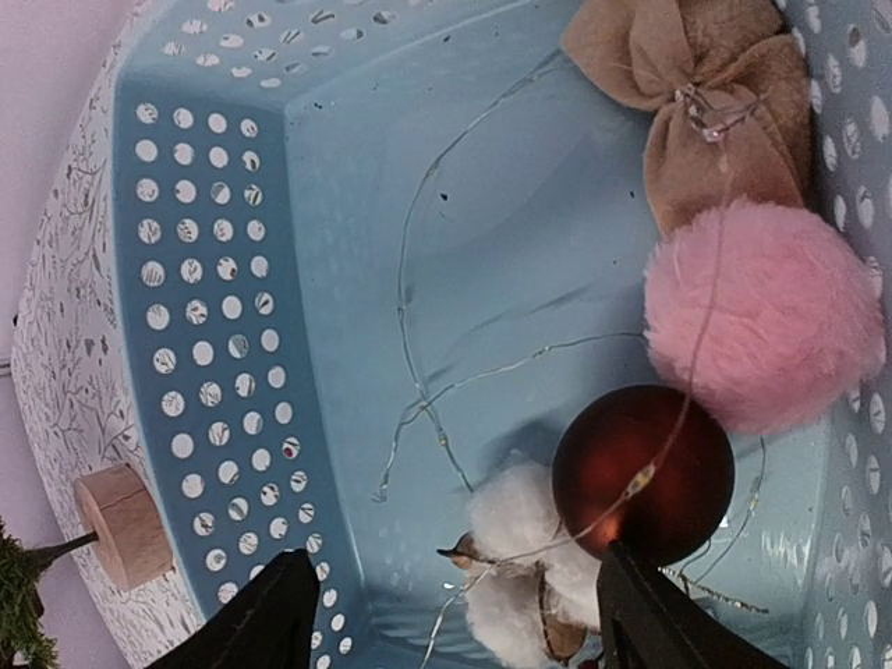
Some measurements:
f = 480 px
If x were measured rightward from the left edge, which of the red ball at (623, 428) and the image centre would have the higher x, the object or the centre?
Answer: the object
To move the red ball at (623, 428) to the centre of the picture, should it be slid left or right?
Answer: left
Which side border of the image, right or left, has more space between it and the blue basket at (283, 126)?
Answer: right
